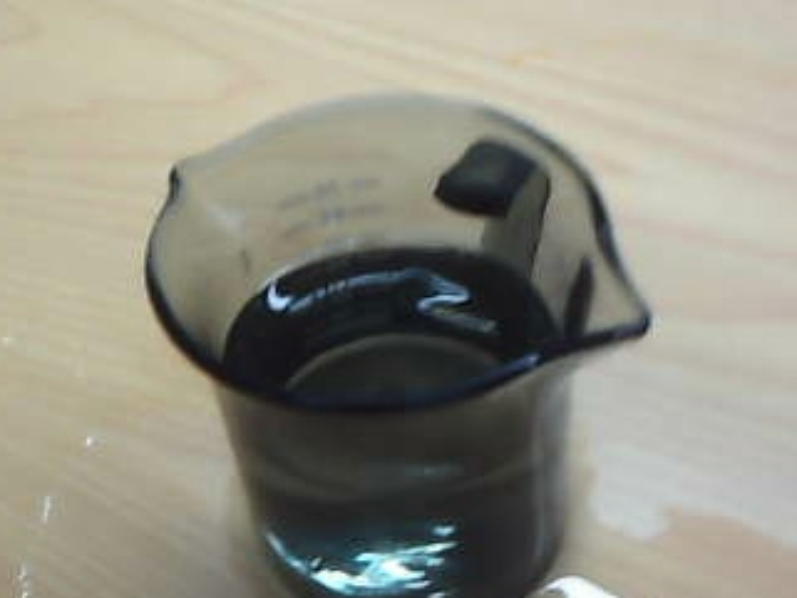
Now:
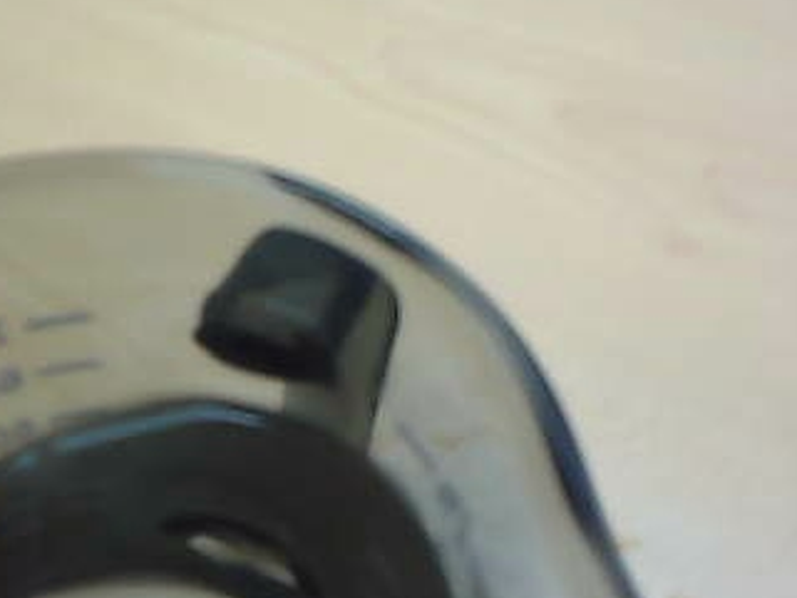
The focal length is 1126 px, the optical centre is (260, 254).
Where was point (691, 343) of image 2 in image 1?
out of view
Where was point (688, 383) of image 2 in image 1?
out of view
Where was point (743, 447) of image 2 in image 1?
out of view
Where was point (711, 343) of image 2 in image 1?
out of view
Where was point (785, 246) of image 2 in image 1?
out of view
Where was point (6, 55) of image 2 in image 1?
out of view
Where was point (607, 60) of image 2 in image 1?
out of view
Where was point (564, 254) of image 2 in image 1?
out of view
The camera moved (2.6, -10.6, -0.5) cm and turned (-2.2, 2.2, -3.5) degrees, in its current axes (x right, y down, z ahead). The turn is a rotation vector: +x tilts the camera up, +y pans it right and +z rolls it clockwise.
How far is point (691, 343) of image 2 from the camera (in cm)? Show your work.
Match in image 1: out of view, so can't triangulate
Depth by eye ≈ 29.5 cm
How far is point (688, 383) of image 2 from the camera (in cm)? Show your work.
Match in image 1: out of view, so can't triangulate
Depth by eye ≈ 28.6 cm
